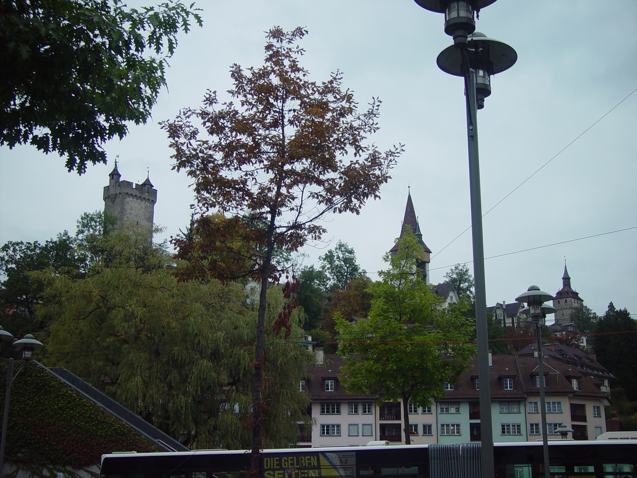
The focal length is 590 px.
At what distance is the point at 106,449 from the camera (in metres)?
19.6

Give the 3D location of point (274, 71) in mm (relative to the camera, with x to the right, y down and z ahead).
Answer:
(-913, -3490, 12289)

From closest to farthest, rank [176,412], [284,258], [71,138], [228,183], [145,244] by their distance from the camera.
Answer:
[71,138]
[228,183]
[176,412]
[145,244]
[284,258]

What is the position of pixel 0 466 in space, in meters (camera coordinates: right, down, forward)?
(-8.33, 5.95, 15.48)

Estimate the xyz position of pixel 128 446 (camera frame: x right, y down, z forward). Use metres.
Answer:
(-6.36, 6.93, 19.80)

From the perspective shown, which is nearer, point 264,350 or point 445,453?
point 445,453

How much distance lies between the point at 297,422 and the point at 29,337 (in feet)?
42.5

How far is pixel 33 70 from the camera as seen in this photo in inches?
265

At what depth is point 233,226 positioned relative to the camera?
11688 mm

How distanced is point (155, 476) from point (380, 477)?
21.6ft

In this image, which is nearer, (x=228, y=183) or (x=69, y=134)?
(x=69, y=134)

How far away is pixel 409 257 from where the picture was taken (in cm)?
2745

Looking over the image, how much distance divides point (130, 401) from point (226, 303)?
6.28 meters

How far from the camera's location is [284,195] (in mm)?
11719

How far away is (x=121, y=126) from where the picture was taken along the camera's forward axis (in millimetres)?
7809

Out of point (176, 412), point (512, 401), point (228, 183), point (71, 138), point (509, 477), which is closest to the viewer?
point (71, 138)

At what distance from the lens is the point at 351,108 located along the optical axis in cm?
1265

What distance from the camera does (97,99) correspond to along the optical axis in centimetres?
750

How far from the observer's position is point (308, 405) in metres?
25.9

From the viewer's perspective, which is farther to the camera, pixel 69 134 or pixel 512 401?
pixel 512 401

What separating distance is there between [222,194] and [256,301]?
705 inches

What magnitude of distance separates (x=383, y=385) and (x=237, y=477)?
357 inches

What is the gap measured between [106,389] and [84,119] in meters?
18.2
